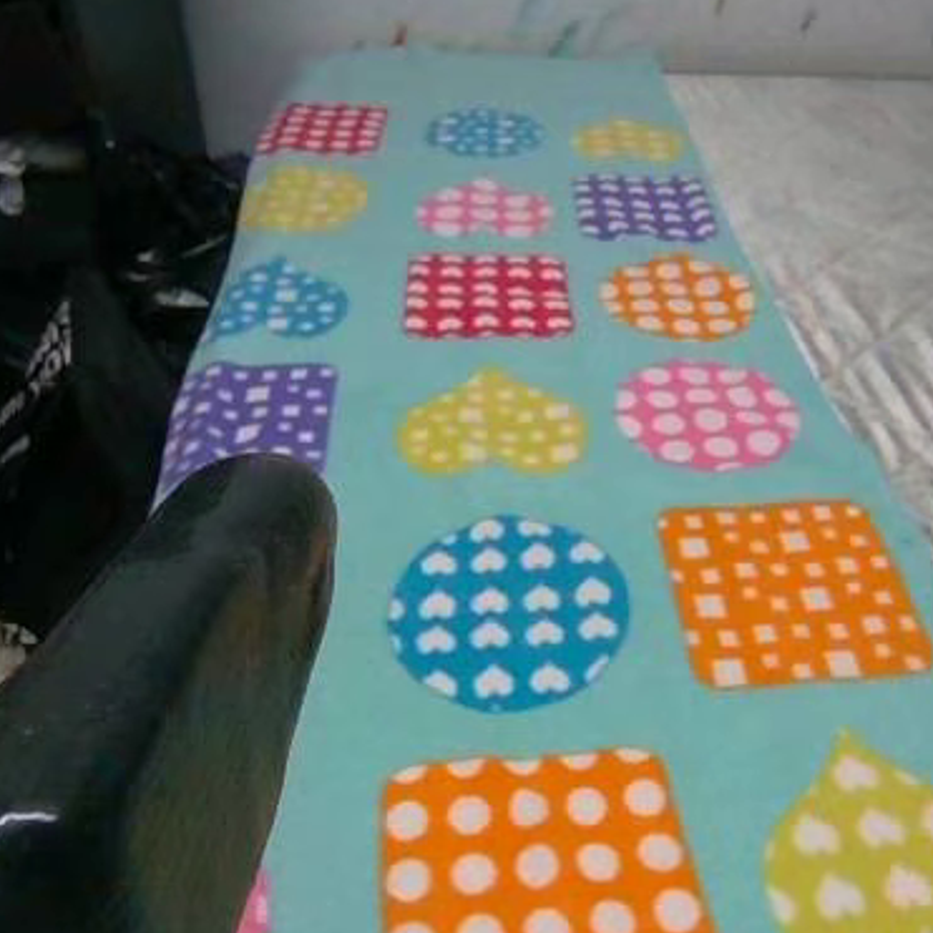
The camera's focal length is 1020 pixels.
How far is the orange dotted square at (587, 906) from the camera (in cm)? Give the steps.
True size ≈ 13.7 cm
Edge pixels: (384, 921), (703, 899)
Size in pixels = √((703 - 384)² + (921 - 899)²) = 320 px
Distance = focal length × true size / size in pixels = 1020 × 13.7 / 320 = 43.7 cm
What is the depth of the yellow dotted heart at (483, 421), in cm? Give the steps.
True size ≈ 12.4 cm
Edge pixels: (403, 424), (584, 419)
Size in pixels = √((584 - 403)² + (424 - 419)²) = 181 px
Distance = focal length × true size / size in pixels = 1020 × 12.4 / 181 = 69.9 cm
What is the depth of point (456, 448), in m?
0.679
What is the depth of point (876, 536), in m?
0.634
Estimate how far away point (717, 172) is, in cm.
107.3
